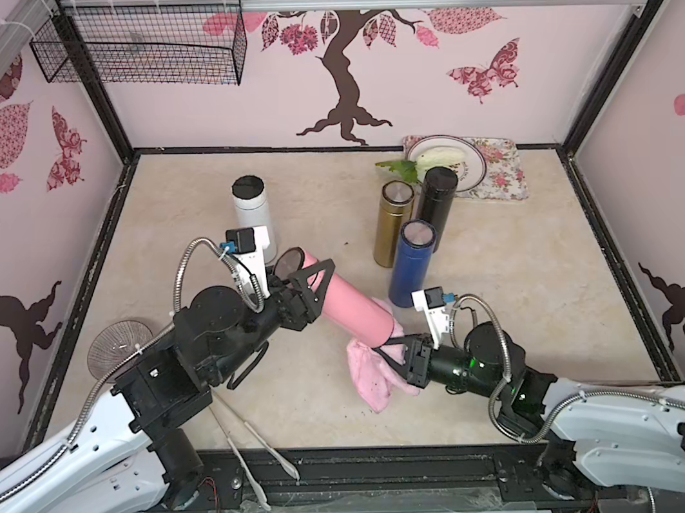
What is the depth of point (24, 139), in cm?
86.3
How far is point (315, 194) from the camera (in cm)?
114.6
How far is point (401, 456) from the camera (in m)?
0.79
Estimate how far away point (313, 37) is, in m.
1.05
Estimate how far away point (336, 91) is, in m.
1.16
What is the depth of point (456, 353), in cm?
70.2
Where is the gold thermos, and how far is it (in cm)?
(397, 199), 85.3 cm
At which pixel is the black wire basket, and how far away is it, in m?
(71, 44), 0.980 m
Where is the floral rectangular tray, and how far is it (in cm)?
(505, 179), 117.5 cm
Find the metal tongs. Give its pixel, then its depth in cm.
(281, 459), 75.3 cm
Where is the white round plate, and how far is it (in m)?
(452, 152), 1.168 m
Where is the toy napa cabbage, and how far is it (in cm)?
(428, 158), 115.5 cm
